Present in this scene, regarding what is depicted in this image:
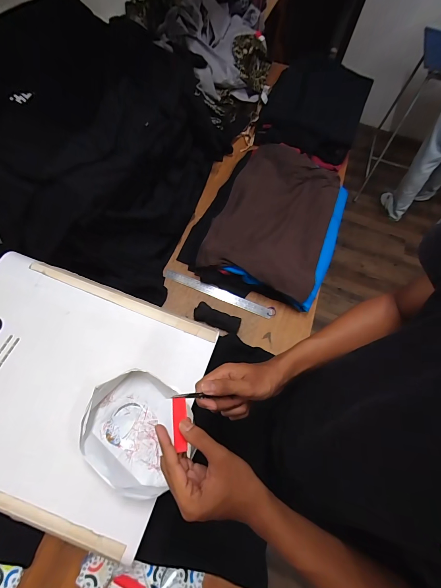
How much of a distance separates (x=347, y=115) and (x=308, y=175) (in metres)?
0.592

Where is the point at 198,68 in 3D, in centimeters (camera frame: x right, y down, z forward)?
(-6.9, -71.2, 86.3)

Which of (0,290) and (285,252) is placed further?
(285,252)

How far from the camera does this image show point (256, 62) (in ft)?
3.331

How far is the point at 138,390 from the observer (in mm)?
504

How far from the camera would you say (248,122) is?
1078mm

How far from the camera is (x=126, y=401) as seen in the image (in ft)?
1.631

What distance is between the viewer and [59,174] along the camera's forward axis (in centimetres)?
54.0

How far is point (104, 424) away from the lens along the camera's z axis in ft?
1.562

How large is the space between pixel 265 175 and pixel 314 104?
22.60 inches

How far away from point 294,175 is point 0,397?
94.9 cm

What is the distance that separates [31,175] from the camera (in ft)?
1.782

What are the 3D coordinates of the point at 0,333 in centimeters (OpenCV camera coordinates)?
(-42.7, 7.7, 53.1)

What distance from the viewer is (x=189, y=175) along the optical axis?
0.840m

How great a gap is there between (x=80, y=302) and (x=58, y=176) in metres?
0.253

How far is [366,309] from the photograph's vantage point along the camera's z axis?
0.440 meters

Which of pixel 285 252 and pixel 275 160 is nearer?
pixel 285 252

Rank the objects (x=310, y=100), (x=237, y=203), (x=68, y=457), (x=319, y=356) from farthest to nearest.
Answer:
(x=310, y=100) > (x=237, y=203) > (x=68, y=457) > (x=319, y=356)

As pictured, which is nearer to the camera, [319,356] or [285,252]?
[319,356]

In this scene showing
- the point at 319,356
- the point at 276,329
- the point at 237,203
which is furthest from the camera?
the point at 237,203

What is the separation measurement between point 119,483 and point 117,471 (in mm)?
19

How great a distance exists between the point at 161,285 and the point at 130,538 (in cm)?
51.8

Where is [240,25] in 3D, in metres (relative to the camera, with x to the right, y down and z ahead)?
(0.081, -1.085, 1.105)
